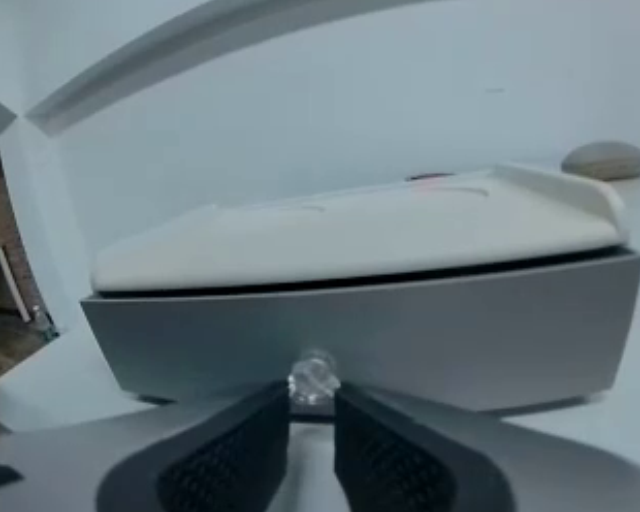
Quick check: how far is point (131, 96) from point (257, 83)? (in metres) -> roughly 0.603 m
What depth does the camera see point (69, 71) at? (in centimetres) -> Somewhere near 100.1 cm.
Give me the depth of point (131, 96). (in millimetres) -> It's about 1095 mm away.
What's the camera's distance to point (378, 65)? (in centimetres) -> Roughly 87.1 cm.
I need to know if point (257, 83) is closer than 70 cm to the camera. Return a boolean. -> false
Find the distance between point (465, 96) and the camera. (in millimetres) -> Close to 849 mm.
